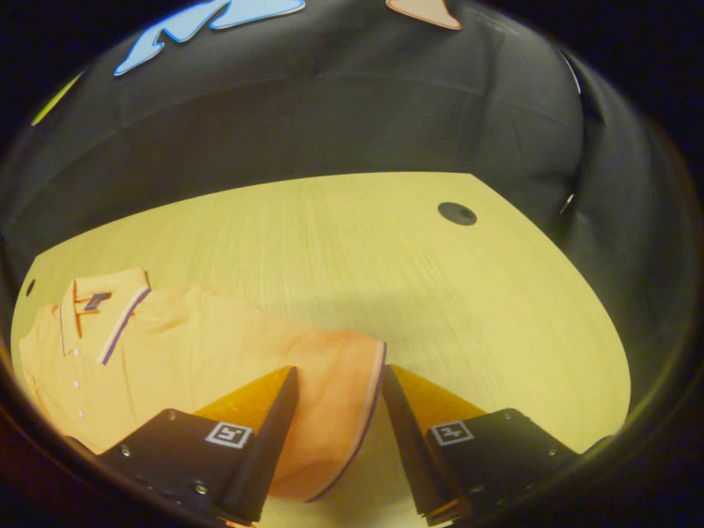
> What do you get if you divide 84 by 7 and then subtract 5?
You get 7, because 84 divided by 7 is 12, and 12 minus 5 is 7.
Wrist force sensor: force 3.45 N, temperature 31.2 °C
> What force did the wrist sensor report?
3.45 N
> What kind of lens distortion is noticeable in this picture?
The picture has a strong fisheye effect, with curved edges and dark corners.
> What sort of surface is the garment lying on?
It is lying on a light, yellowish table with a wood-grain look.
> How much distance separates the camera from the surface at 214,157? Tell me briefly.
Roughly 10.9 inches from the viewpoint.
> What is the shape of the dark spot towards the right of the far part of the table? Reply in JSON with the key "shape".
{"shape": "oval"}
